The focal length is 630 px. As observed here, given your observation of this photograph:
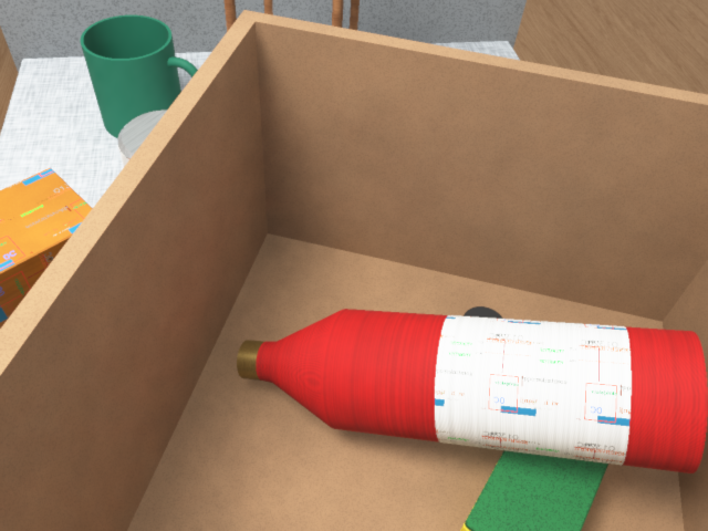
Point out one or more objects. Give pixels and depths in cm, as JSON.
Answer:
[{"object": "bottle", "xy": [499, 384], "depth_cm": 39.0}, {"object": "mug", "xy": [134, 76], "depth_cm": 63.3}]

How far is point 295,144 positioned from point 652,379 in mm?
317

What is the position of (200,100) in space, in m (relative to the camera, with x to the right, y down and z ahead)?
(-0.094, -0.101, 0.385)

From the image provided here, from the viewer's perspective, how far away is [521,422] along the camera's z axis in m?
0.39

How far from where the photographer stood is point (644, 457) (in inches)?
14.83

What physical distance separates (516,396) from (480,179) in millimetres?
188

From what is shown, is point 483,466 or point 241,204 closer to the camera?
point 483,466

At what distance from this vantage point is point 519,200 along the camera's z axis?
0.51m

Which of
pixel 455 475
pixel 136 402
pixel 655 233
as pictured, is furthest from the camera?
pixel 655 233

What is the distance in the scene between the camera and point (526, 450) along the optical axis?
40.6 centimetres

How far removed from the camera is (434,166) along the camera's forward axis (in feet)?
1.65

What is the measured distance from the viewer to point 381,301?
0.56 metres

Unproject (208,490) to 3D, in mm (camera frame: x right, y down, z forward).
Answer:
(-102, 159, 444)

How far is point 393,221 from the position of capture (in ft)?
1.83

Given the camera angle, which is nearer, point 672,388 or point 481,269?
point 672,388

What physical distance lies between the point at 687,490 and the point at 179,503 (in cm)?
36.2

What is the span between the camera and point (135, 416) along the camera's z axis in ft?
1.29

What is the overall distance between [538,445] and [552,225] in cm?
19.7
